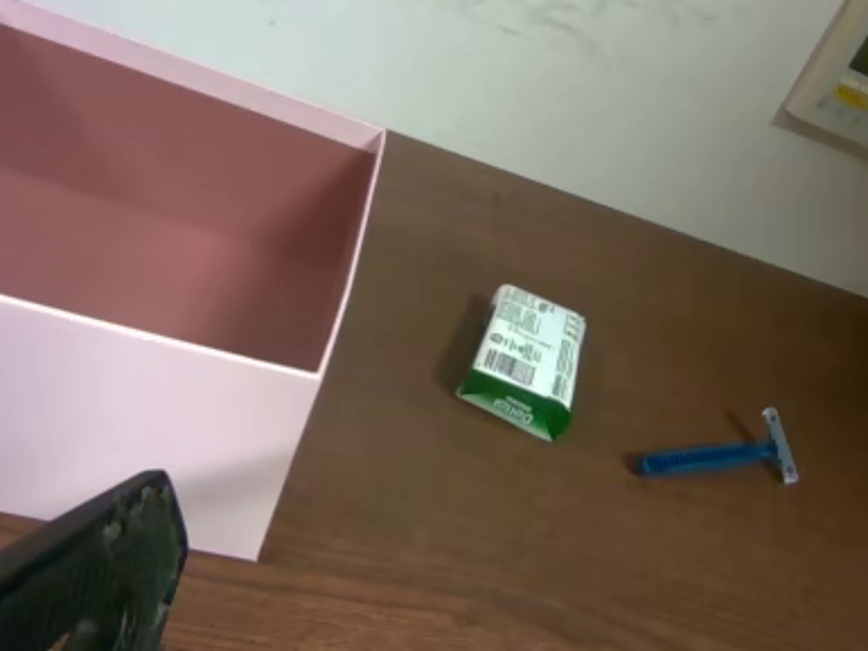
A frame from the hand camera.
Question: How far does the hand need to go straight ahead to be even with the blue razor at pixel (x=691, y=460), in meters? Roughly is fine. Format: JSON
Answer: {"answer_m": 0.24}

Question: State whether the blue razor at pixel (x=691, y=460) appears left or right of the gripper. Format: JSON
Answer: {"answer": "right"}

